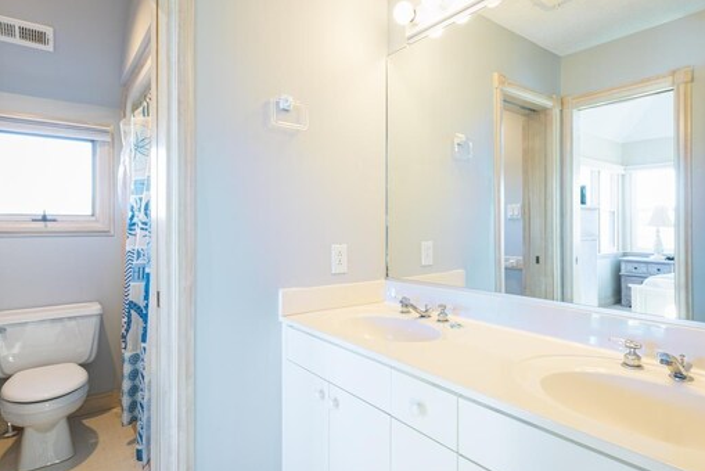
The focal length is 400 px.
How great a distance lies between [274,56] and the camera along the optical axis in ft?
5.13

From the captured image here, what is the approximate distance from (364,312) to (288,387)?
42cm

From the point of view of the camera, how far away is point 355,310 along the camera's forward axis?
5.61 ft

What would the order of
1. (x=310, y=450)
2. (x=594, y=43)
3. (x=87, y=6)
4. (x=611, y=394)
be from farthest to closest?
1. (x=87, y=6)
2. (x=310, y=450)
3. (x=594, y=43)
4. (x=611, y=394)

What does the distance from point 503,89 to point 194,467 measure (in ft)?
5.74

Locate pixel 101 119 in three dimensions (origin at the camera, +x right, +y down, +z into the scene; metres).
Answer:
(-1.66, -0.77, 2.73)

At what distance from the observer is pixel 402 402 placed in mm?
1047

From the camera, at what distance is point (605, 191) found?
1.16m

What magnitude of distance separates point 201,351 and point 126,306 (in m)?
1.17

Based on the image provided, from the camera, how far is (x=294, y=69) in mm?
1612

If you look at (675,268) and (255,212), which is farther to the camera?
(255,212)

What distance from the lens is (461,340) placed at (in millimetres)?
1271

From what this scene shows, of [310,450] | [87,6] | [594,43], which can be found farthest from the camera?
[87,6]

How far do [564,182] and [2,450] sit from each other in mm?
3100

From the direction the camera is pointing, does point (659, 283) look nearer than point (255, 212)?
Yes

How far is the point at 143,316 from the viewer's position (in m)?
2.06

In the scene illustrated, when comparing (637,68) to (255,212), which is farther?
(255,212)

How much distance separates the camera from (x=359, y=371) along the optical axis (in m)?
1.19

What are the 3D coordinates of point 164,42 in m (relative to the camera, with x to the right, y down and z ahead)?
(-0.64, -0.66, 1.38)

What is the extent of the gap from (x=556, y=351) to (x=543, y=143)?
70 centimetres

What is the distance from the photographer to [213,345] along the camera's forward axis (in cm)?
145

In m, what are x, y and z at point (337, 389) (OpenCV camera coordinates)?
(-0.04, 0.50, 1.28)

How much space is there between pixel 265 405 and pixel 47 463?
1431 millimetres
